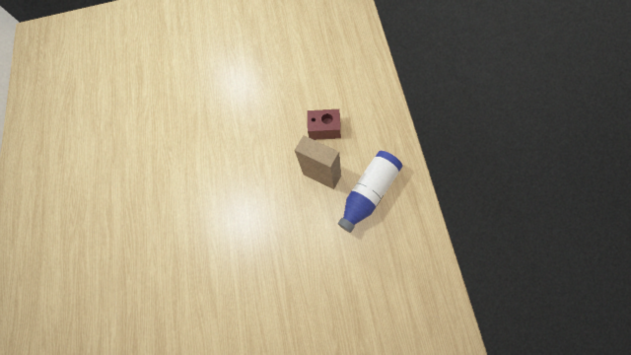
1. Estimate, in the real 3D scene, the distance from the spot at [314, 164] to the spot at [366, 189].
108 mm
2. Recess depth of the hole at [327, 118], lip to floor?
20 mm
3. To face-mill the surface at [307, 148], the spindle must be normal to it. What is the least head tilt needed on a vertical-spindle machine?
1°
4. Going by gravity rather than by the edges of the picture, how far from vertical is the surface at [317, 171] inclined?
0°
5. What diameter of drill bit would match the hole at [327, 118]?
24 mm
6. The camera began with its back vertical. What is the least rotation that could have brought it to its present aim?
70°
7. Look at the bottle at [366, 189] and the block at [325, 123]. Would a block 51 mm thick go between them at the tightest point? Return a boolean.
true
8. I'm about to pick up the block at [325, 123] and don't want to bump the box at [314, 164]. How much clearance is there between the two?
49 mm
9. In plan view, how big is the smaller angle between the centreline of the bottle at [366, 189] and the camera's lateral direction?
55°
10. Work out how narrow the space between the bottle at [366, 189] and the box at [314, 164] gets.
35 mm
